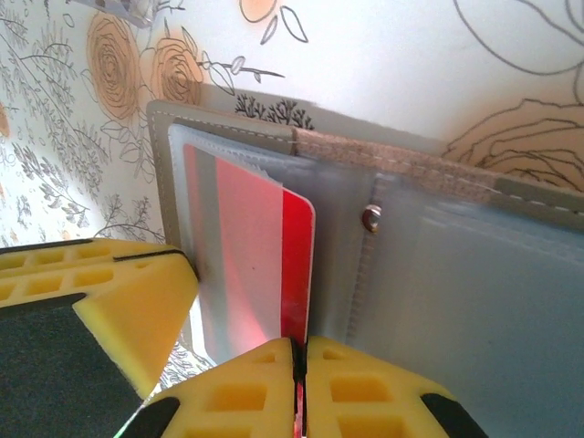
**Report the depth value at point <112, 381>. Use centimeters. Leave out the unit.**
9.4

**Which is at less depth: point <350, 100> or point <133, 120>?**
point <350, 100>

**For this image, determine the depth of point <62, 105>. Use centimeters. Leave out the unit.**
17.6

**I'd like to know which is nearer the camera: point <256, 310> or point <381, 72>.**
point <381, 72>

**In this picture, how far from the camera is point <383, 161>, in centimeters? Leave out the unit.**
7.4

